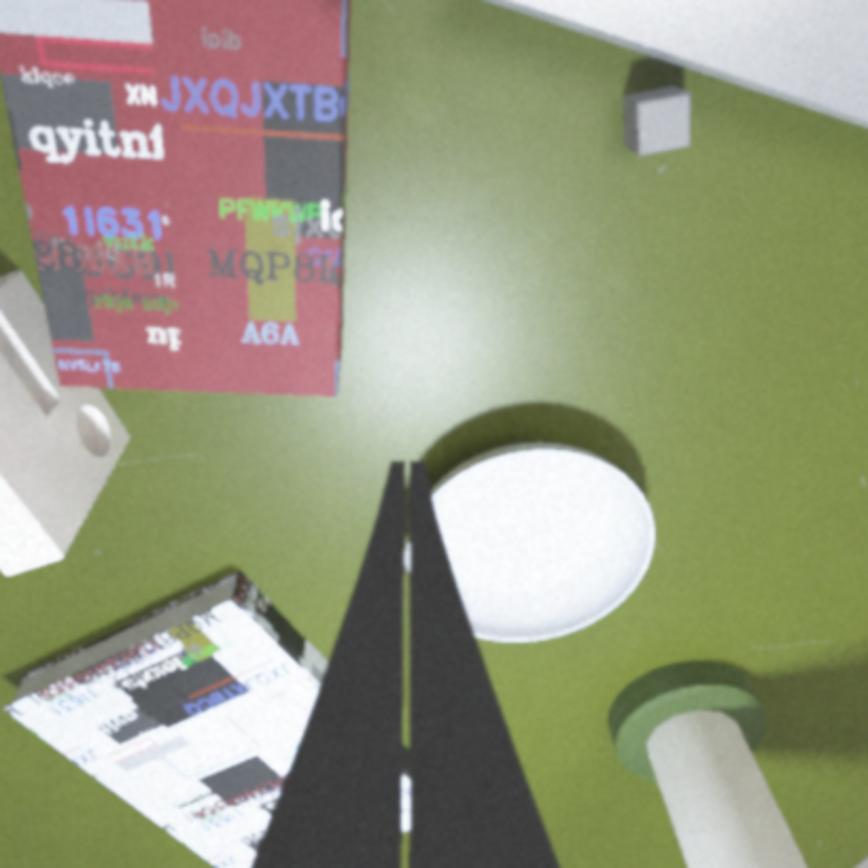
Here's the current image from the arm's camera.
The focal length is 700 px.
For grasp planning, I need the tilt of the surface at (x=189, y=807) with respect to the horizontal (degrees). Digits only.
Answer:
0
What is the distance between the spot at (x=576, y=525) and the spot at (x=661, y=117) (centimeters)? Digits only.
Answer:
19.5
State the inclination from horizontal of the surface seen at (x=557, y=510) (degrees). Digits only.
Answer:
0
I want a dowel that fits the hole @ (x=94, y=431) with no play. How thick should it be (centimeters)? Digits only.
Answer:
2.2
